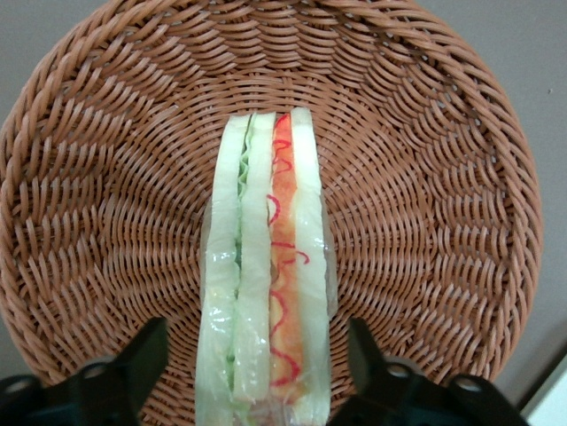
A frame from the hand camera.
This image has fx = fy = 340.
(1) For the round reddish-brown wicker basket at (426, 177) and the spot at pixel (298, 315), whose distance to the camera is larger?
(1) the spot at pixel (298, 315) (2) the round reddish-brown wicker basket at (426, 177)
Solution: (2) the round reddish-brown wicker basket at (426, 177)
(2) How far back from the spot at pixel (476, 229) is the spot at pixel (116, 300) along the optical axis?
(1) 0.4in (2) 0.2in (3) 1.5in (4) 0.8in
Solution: (3) 1.5in
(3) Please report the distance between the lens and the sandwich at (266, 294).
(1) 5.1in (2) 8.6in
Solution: (1) 5.1in
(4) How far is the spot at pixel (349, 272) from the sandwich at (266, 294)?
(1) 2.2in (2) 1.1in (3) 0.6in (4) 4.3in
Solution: (4) 4.3in
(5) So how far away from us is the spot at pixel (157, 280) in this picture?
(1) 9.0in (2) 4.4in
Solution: (1) 9.0in
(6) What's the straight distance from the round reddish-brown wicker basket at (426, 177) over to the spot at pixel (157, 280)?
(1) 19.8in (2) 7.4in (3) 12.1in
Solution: (2) 7.4in
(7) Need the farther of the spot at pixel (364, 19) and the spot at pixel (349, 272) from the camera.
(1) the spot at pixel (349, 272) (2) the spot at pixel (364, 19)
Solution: (1) the spot at pixel (349, 272)
